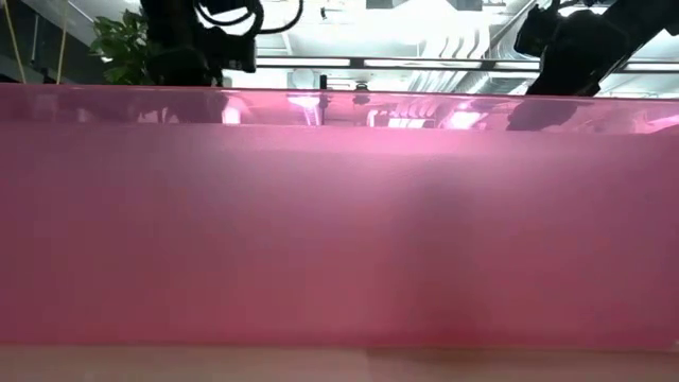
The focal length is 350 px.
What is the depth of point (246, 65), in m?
0.428
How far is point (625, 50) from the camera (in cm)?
30.4
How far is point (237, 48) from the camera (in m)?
0.402
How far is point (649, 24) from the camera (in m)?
0.359
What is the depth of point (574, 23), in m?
0.317
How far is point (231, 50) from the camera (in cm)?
40.1
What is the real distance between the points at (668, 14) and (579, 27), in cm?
13.6
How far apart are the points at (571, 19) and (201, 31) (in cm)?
37.9
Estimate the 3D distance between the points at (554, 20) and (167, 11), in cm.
42.1
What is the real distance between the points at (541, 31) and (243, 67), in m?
0.354
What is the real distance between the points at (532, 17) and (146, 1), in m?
0.430
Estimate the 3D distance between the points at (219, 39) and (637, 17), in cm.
44.9
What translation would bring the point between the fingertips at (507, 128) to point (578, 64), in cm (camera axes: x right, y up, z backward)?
3.4, 5.0, 7.2
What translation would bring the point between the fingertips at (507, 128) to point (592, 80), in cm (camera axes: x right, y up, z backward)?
4.4, 3.3, 7.8
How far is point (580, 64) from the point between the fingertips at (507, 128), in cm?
9.6
